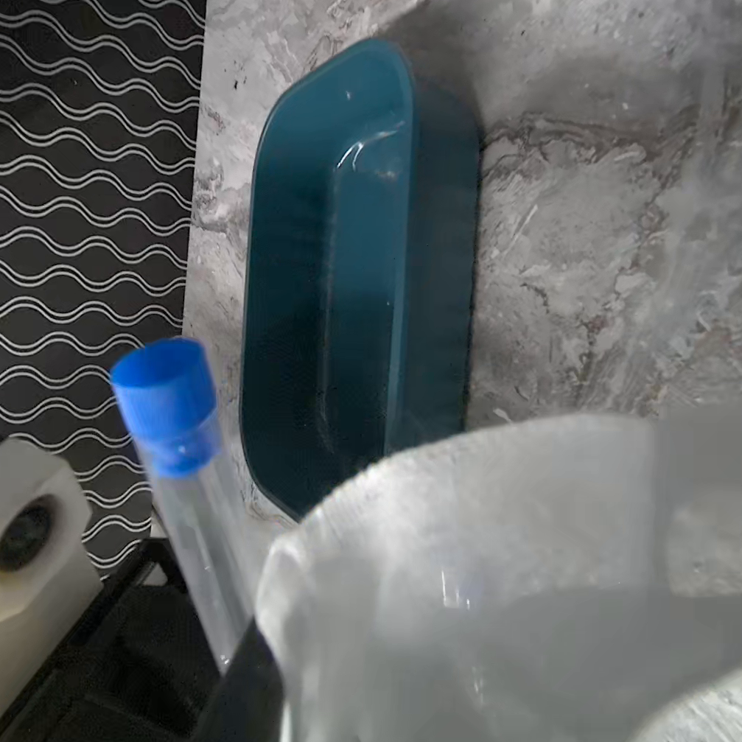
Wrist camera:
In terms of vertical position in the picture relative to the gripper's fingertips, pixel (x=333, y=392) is further up.
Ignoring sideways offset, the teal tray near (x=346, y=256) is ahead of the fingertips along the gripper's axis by 28.2 cm.
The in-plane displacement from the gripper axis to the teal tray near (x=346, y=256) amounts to 0.1 cm right and 3.4 cm down.
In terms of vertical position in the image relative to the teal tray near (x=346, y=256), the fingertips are further down.
